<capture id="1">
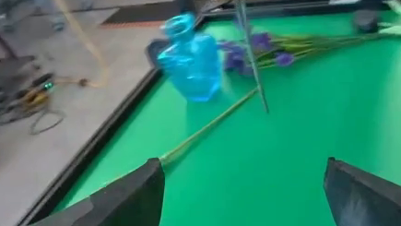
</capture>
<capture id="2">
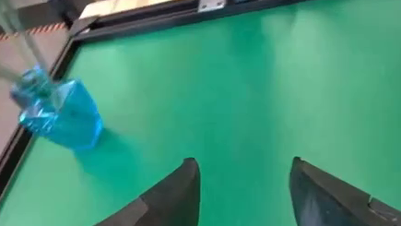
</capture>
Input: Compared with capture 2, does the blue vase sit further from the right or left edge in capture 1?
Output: left
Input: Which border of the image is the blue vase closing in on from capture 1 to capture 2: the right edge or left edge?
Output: left edge
